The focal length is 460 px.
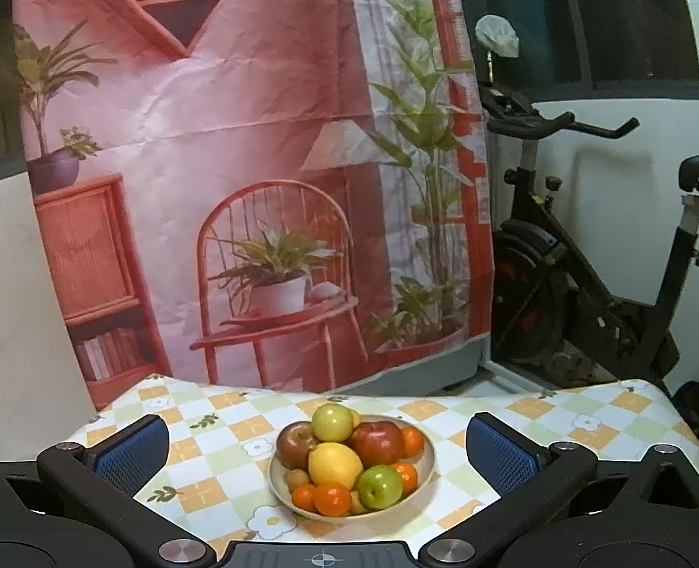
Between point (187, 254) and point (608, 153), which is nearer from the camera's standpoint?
point (187, 254)

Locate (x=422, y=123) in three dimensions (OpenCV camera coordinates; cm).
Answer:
(21.2, -45.7, 123.2)

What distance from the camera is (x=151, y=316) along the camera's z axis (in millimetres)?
983

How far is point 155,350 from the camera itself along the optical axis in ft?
3.281

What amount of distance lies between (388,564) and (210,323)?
3.501 feet

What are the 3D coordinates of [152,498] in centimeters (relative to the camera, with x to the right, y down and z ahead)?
(-24.2, 26.5, 48.2)

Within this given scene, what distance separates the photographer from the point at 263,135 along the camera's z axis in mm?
1031

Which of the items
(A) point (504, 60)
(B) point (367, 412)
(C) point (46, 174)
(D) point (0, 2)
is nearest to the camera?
(B) point (367, 412)

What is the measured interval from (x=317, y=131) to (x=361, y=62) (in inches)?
9.35

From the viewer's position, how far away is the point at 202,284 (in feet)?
3.395

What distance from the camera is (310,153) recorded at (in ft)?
3.596

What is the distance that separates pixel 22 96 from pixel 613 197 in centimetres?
171.0

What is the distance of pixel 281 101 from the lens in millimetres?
1033

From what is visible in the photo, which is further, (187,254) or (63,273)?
(187,254)

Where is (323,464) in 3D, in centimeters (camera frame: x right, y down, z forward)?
(-2.5, 18.8, 45.1)

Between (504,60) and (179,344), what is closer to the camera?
(179,344)

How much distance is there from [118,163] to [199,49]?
0.320 metres

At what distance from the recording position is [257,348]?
44.63 inches

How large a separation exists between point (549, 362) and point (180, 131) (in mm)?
1369

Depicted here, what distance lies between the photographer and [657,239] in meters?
1.222

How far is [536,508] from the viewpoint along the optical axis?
0.065m

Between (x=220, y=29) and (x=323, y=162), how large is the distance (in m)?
0.424

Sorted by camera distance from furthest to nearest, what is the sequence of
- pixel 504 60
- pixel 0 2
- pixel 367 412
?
pixel 504 60 → pixel 0 2 → pixel 367 412
